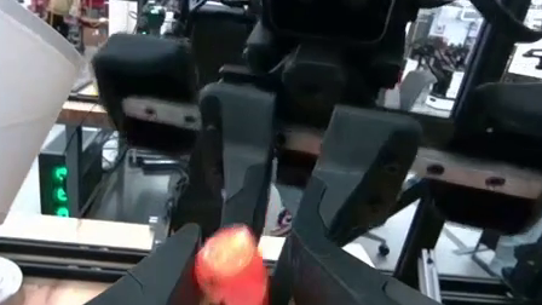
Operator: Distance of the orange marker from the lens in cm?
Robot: Looks like 8 cm.
